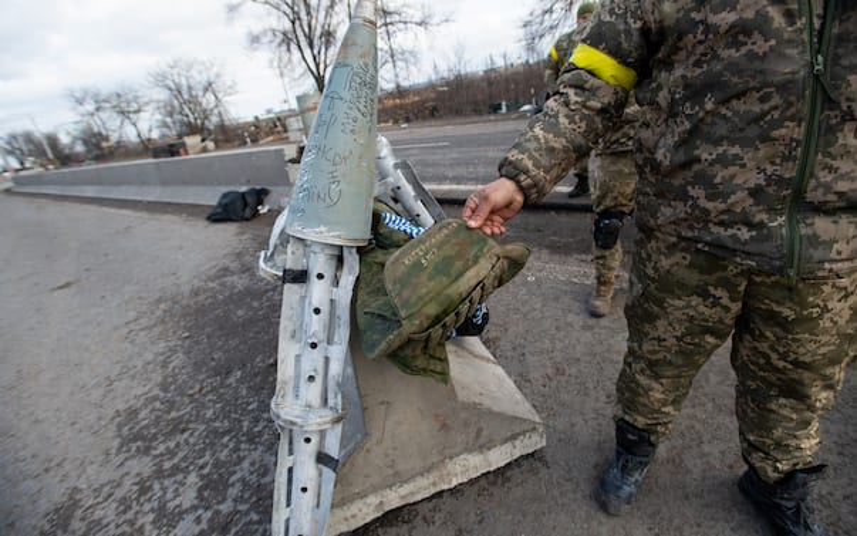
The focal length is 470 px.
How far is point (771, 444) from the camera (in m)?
1.61
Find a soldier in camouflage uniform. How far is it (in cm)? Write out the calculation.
Pixel: (611, 206)
Edge pixels: (597, 317), (631, 104)
Span in pixels = √((631 - 597)² + (317 - 104)²) = 216 px
True span ≈ 120.4 cm
Depth = focal length · true span / span in pixels = 470 · 120.4 / 216 = 262.0 cm
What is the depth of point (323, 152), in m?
1.67
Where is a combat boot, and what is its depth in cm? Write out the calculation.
Pixel: (626, 468)
Edge pixels: (610, 513), (638, 428)
Span in pixels = √((638 - 610)² + (513 - 428)²) = 89 px
True span ≈ 34.1 cm
Depth = focal length · true span / span in pixels = 470 · 34.1 / 89 = 180.1 cm
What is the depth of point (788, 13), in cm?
124.9
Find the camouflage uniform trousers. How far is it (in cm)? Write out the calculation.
Pixel: (611, 199)
Edge pixels: (607, 276), (614, 152)
Span in pixels = √((614 - 607)² + (276 - 152)²) = 124 px
True span ≈ 68.8 cm
Depth = focal length · true span / span in pixels = 470 · 68.8 / 124 = 260.8 cm
